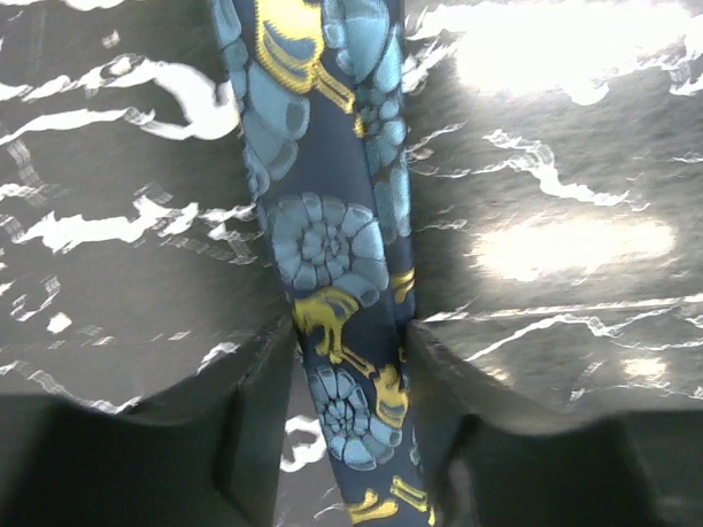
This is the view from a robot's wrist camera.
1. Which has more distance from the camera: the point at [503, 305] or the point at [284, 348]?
Looks like the point at [503, 305].
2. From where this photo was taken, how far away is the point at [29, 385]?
About 18.1 cm.
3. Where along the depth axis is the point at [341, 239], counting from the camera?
Somewhere near 12.3 cm.
